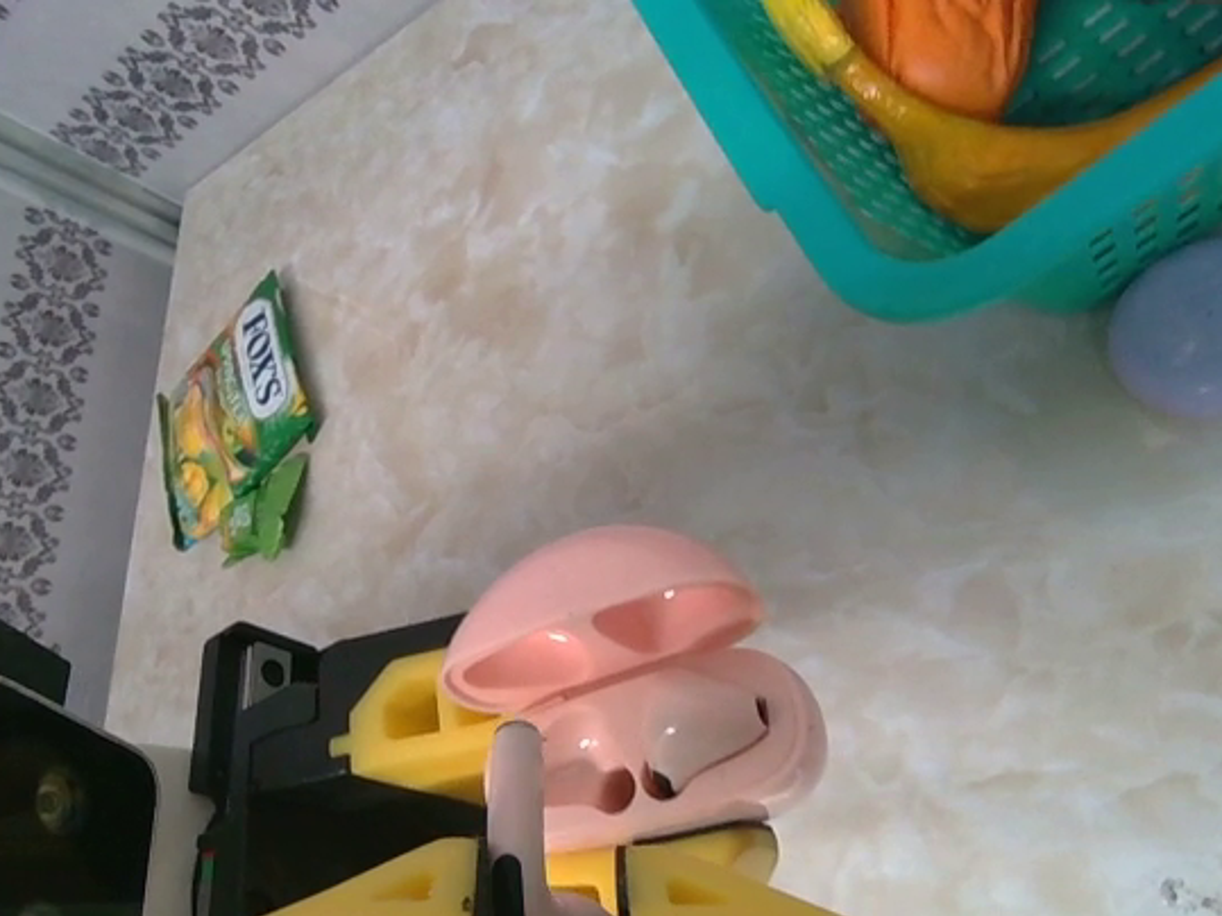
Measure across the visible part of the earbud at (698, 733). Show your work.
Physical span: about 1.2 cm
Edges: (665, 683), (718, 763)
Span in pixels = sqrt((718 - 665)^2 + (763 - 683)^2) = 96 px
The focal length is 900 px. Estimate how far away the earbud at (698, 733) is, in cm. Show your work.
Distance from the camera = focal length * physical span / span in pixels = 900 * 1.2 / 96 = 11.2 cm
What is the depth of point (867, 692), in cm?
29.6
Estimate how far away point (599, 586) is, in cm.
11.8
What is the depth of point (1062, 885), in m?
0.25
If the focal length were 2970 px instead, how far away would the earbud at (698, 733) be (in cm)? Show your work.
Distance from the camera = focal length * physical span / span in pixels = 2970 * 1.2 / 96 = 37.1 cm
